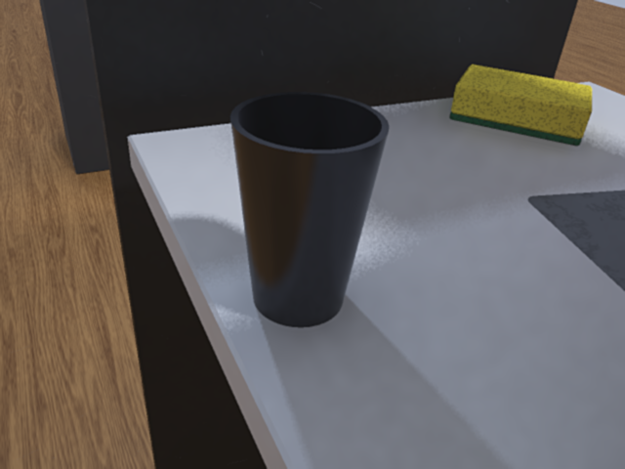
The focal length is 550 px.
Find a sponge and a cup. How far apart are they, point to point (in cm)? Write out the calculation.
Sponge: pixel (522, 104), depth ≈ 47.3 cm
Cup: pixel (305, 197), depth ≈ 21.5 cm
Difference across the image ≈ 20.7 cm
Depth difference = 47.3 − 21.5 = 25.8 cm
Straight-line distance = √(difference across the image² + depth difference²) = √(20.7² + 25.8²) = 33.1 cm
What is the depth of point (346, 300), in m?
0.283
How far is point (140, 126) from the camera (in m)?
0.491
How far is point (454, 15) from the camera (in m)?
0.576
